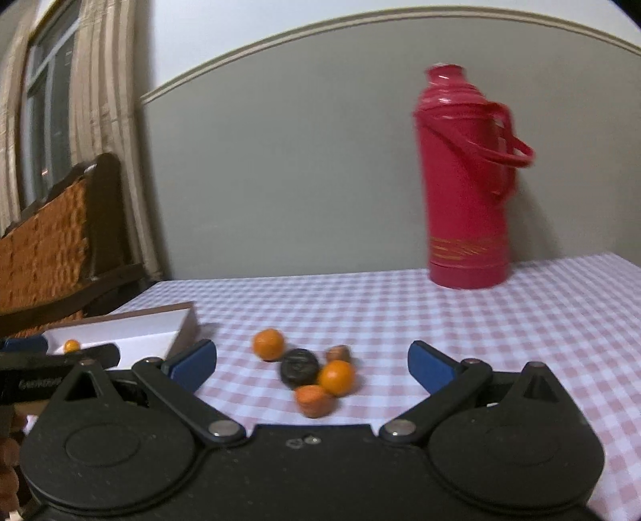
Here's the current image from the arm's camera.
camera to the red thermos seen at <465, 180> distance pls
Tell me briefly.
It's roughly 0.381 metres from the lens.
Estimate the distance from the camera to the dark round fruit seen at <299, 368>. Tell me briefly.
0.270 metres from the camera.
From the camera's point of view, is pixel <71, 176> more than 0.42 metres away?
yes
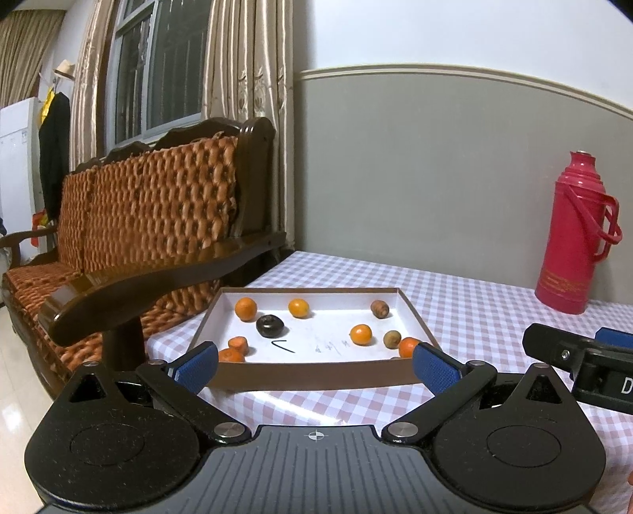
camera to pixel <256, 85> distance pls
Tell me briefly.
It's roughly 0.751 metres from the lens.
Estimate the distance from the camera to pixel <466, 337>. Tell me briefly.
0.451 metres from the camera.
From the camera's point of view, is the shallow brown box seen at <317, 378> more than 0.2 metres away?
yes
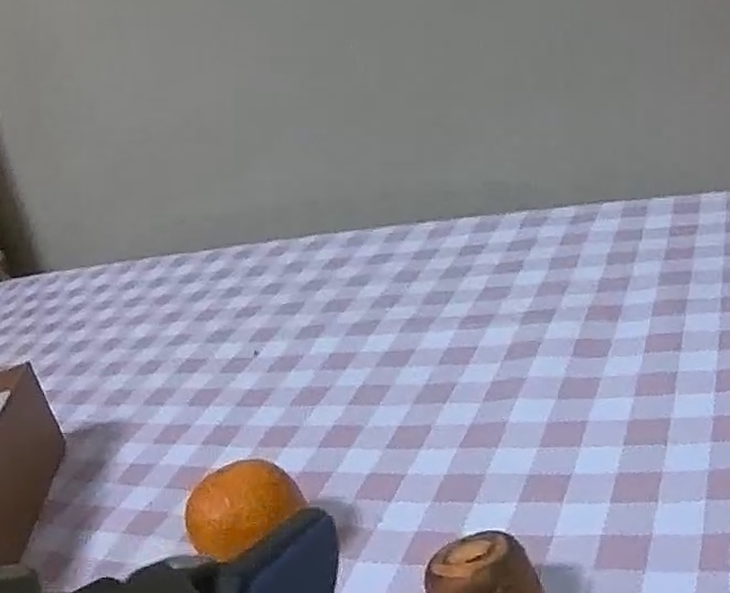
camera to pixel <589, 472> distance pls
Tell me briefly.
It's roughly 0.253 metres from the lens.
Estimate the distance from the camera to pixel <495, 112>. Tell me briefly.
0.510 metres from the camera.
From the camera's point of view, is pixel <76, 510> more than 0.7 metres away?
no
